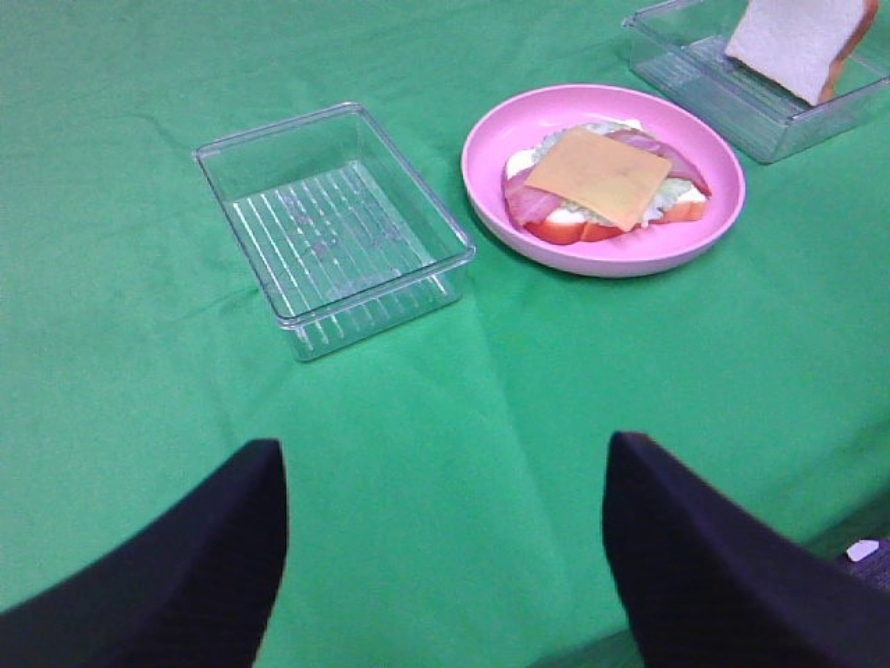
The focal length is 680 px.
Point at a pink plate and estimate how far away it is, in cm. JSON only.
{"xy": [518, 124], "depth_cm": 57.9}
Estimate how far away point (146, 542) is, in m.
0.08
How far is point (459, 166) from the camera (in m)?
0.57
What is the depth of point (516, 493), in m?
0.38
